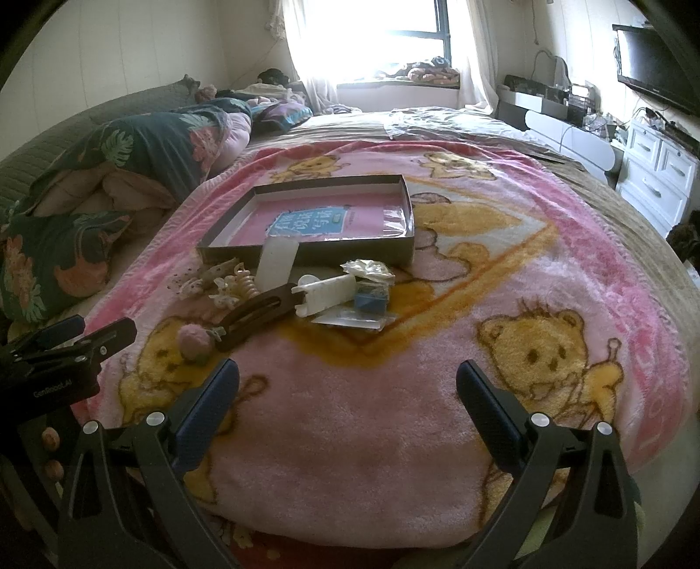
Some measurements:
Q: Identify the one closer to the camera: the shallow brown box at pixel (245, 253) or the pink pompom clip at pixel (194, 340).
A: the pink pompom clip
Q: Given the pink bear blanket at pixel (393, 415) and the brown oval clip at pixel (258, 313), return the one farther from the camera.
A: the brown oval clip
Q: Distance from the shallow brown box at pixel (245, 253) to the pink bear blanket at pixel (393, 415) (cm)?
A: 26.2 centimeters
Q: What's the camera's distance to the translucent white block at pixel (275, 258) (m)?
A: 0.300 meters
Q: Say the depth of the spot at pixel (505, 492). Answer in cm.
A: 12.5 centimeters
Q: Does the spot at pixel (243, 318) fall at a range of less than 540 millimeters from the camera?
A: yes
